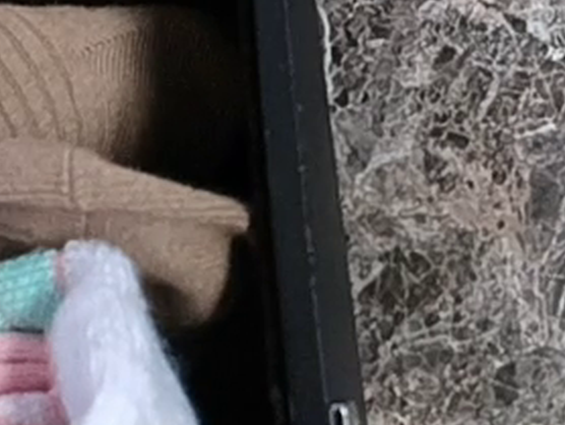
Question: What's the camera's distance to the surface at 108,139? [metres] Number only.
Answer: 0.125

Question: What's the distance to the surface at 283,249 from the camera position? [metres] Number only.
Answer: 0.090

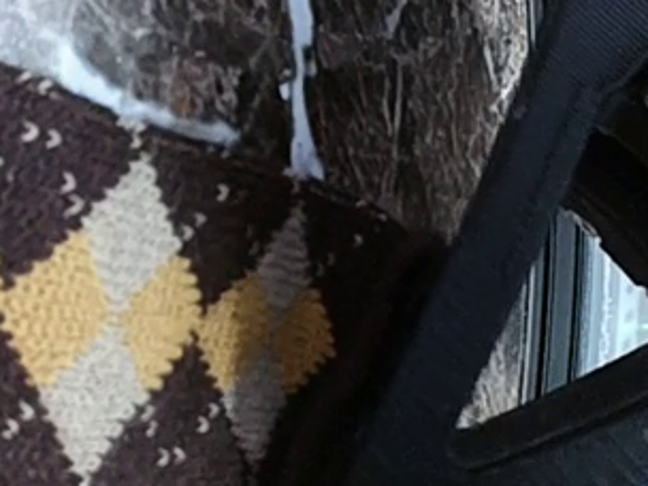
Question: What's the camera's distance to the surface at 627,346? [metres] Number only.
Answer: 0.271

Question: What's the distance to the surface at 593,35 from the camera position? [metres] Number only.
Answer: 0.074

